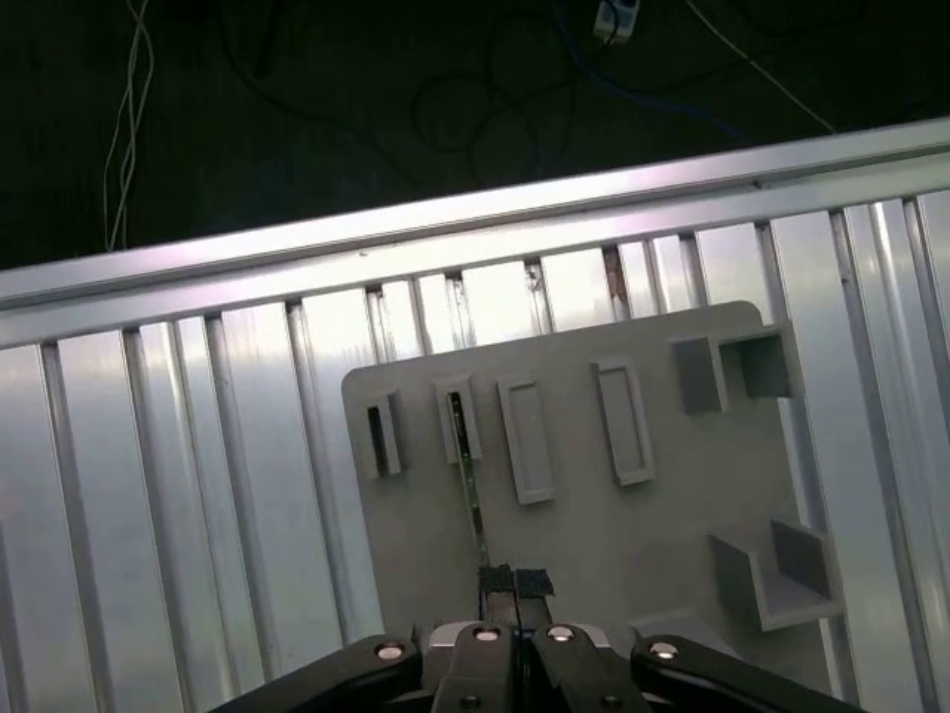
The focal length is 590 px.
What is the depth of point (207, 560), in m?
0.282
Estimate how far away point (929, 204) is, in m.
0.302
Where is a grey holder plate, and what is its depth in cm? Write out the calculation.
Location: (609, 486)
Edges: (374, 566), (792, 493)
Size in pixels = sqrt((792 - 374)^2 + (566 - 493)^2) = 424 px
Physical size: about 20.6 cm
Distance = focal length * physical size / size in pixels = 590 * 20.6 / 424 = 28.7 cm
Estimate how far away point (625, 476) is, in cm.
27.2
